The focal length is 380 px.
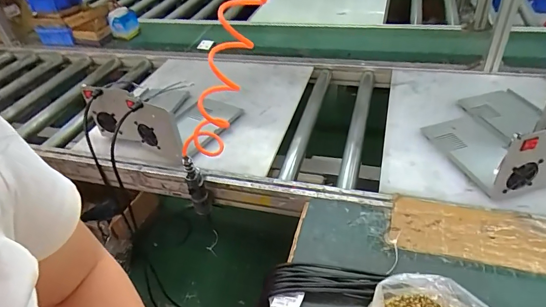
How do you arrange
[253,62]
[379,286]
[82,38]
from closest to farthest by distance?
[379,286] < [253,62] < [82,38]

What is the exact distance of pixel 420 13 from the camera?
230.5cm

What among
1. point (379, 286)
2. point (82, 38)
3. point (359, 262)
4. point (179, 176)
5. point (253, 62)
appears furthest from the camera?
point (82, 38)

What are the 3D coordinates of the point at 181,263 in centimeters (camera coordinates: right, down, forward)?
(-39.9, 47.6, 164.0)

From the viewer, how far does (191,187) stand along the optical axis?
88.3 cm

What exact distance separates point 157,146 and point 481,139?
830 millimetres

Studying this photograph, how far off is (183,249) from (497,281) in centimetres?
133.7

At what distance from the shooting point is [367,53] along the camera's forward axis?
1.40m

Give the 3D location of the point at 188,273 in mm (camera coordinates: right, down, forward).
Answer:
(-356, 507, 1597)

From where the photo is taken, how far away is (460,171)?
2.815 ft

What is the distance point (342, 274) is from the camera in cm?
69.1

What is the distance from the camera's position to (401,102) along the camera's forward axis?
110.1cm

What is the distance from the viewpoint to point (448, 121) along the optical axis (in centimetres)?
101.9

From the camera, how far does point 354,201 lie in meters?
0.83

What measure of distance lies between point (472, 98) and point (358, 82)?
1.263 ft

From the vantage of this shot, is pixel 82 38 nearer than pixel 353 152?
No

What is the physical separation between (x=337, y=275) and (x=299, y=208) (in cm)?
21.9

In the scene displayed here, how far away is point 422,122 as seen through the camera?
3.403ft

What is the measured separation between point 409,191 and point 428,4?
5.620ft

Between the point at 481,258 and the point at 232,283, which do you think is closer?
the point at 481,258

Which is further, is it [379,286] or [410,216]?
[410,216]

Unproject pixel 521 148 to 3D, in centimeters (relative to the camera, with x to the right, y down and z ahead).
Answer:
(46.6, -0.9, 70.7)

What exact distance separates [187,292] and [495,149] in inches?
47.90
